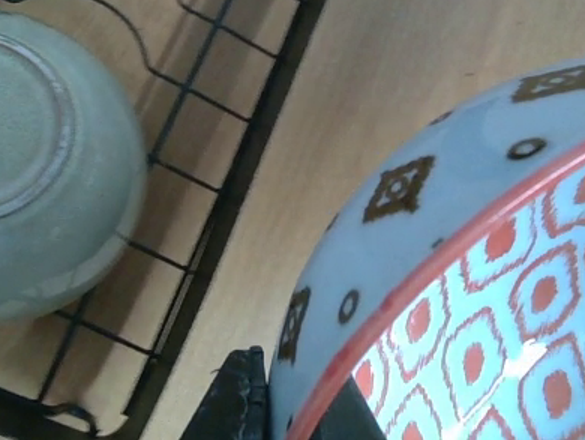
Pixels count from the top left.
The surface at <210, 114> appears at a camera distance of 11.0in.
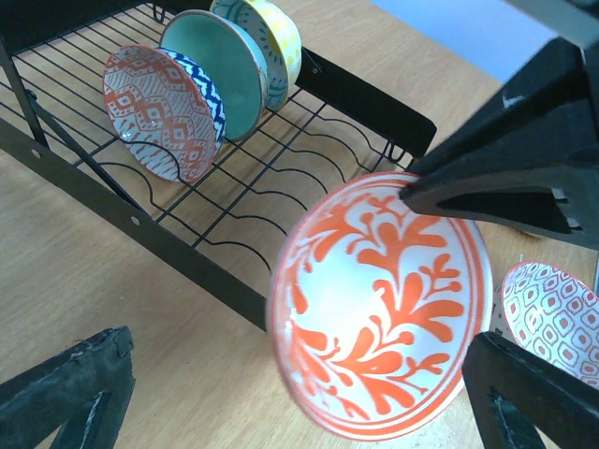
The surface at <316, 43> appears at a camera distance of 21.9in.
